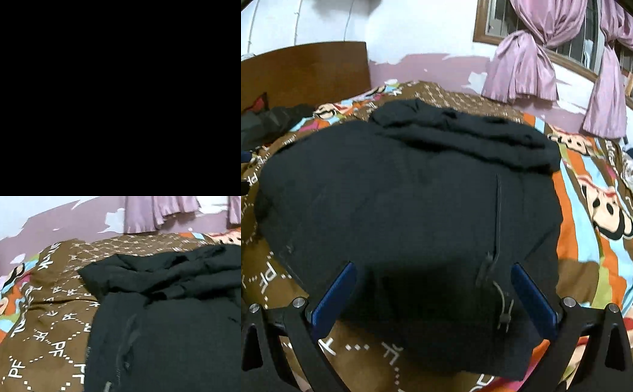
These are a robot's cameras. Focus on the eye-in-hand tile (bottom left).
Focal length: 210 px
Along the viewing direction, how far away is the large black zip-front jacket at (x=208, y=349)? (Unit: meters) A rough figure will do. 0.18 m
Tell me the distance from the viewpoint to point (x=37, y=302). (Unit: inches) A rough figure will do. 21 in
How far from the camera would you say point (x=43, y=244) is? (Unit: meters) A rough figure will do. 1.31 m
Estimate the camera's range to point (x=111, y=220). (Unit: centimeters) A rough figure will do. 130 cm
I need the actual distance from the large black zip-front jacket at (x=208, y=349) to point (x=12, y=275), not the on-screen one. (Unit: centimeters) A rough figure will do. 111 cm
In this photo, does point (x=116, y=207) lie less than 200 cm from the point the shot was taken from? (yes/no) yes
